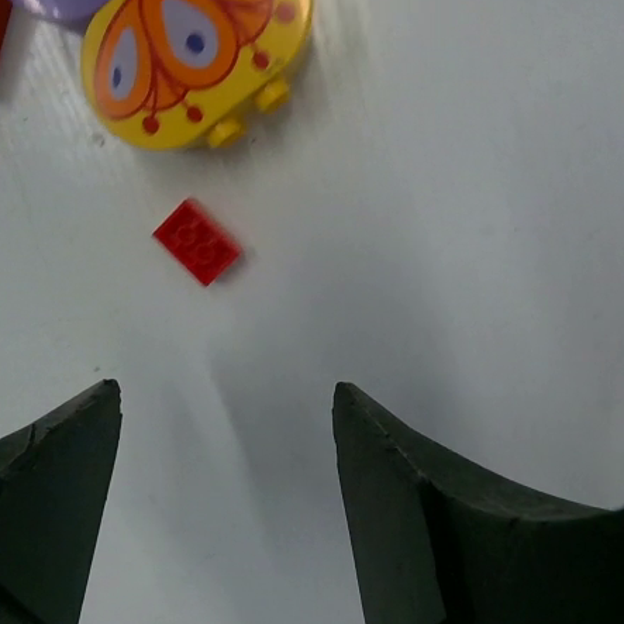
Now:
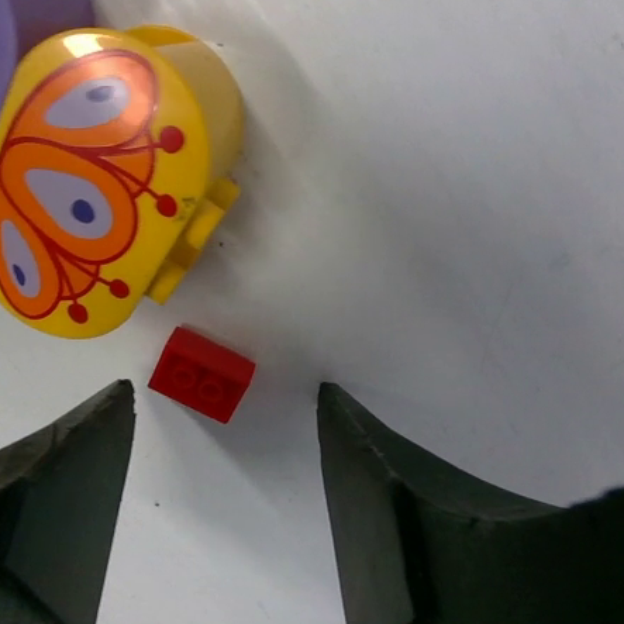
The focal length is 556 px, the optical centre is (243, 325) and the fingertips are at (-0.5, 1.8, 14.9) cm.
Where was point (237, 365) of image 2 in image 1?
[231, 241]
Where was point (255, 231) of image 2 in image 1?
[283, 135]
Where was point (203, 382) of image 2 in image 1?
[200, 244]
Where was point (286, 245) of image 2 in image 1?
[302, 156]
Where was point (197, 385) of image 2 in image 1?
[195, 245]
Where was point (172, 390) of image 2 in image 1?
[171, 244]
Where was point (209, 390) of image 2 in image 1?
[202, 253]
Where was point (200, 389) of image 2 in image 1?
[196, 249]
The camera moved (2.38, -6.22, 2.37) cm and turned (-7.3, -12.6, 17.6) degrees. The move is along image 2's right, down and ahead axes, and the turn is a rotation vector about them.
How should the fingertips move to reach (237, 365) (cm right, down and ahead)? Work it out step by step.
In image 1: (231, 241)
Lens distortion: small
Corrected for the turn = (231, 241) rotated by (7.3, 12.6, -17.6) degrees = (317, 155)
Parallax in y = 155 - 365 = -210 px
Pixels from centre = 155 - 325 = -170 px
Depth = (focal length × move down - pixels from centre × move ahead) / parallax = (556 × (-6.22) - (-170) × 2.37) / (-210) = (-3458.32 - (-402.9)) / (-210) = -3055.42 / (-210) = 14.5 cm
Right of the camera = (x - centre x) × depth / focal length = (237 - 243) × 14.5 / 556 = -0.2 cm
Down from the camera = (y - centre y) × depth / focal length = (365 - 325) × 14.5 / 556 = 1.0 cm
Offset = (right, down, depth) - fingertips = (-0.2, 1.0, 14.5) - (-0.5, 1.8, 14.9) = (0.3, -0.8, -0.4) cm
Would closing now pinch that exact spot? yes
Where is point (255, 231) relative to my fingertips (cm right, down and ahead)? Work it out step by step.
In image 1: (283, 135)
Lens distortion: small
Corrected for the turn = (283, 135) rotated by (7.3, 12.6, -17.6) degrees = (336, 22)
Parallax in y = 22 - 231 = -209 px
Pixels from centre = 22 - 325 = -303 px
Depth = (focal length × move down - pixels from centre × move ahead) / parallax = (556 × (-6.22) - (-303) × 2.37) / (-209) = (-3458.32 - (-718.11)) / (-209) = -2740.21 / (-209) = 13.1 cm
Right of the camera = (x - centre x) × depth / focal length = (255 - 243) × 13.1 / 556 = 0.3 cm
Down from the camera = (y - centre y) × depth / focal length = (231 - 325) × 13.1 / 556 = -2.2 cm
Offset = (right, down, depth) - fingertips = (0.3, -2.2, 13.1) - (-0.5, 1.8, 14.9) = (0.8, -4.0, -1.8) cm
Would closing now pinch that exact spot? no
